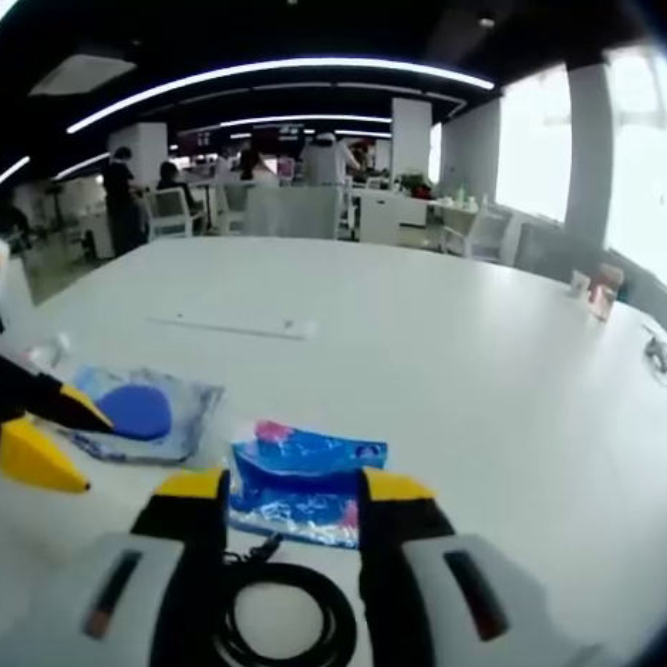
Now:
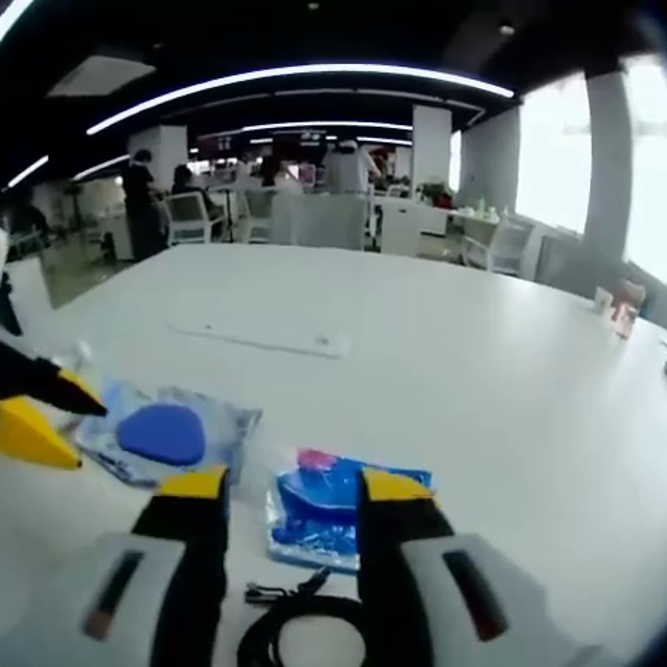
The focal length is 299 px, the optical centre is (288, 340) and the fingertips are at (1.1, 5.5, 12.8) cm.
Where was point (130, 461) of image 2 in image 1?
[102, 440]
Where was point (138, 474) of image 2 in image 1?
[108, 449]
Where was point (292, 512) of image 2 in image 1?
[248, 480]
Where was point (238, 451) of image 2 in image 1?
[199, 424]
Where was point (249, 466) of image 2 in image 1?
[208, 437]
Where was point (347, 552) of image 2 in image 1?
[302, 520]
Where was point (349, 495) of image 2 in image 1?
[304, 465]
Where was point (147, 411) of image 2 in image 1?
[118, 392]
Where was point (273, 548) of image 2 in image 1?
[231, 515]
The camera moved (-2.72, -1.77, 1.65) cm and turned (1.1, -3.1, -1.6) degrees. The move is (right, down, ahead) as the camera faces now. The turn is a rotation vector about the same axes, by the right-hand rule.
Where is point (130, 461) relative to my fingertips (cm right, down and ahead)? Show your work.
In image 1: (102, 440)
Lens distortion: too large to triangulate
Depth by eye: about 26.0 cm
Right of the camera: about -16.4 cm
Down from the camera: about 12.5 cm
From the fingertips = (right, down, depth) - fingertips = (-16.4, 12.5, 26.0) - (1.1, 5.5, 12.8) = (-17.5, 7.0, 13.2) cm
Would the fingertips close on that exact spot? no
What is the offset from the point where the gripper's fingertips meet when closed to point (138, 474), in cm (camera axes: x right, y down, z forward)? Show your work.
In image 1: (108, 449)
Lens distortion: too large to triangulate
Depth by eye: about 24.8 cm
Right of the camera: about -14.9 cm
Down from the camera: about 13.3 cm
From the fingertips = (right, down, depth) - fingertips = (-14.9, 13.3, 24.8) - (1.1, 5.5, 12.8) = (-16.0, 7.8, 12.0) cm
Would the fingertips close on that exact spot? no
